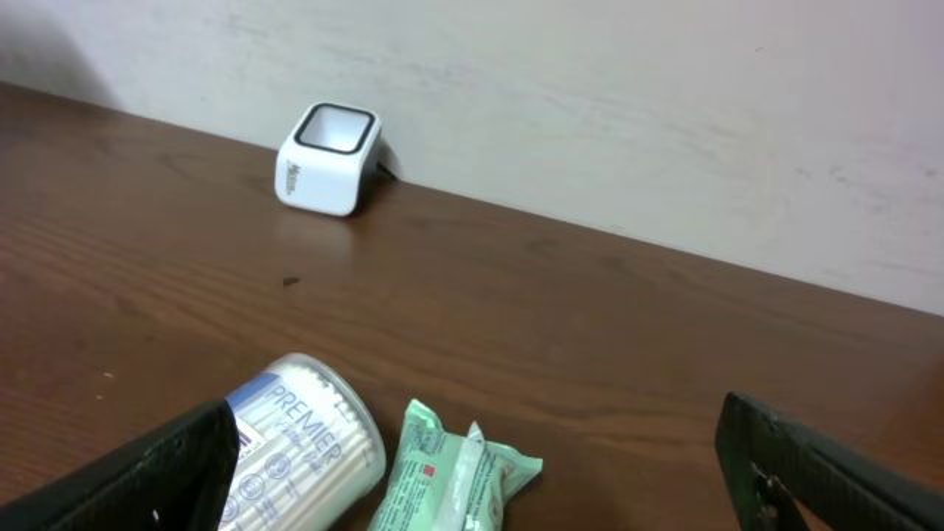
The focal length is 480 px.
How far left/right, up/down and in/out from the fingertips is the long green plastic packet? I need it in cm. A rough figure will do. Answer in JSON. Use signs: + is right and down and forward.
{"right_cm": -1, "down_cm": 12, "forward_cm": 10}
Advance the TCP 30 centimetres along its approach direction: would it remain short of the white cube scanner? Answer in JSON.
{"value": true}
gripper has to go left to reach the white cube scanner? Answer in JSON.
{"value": true}
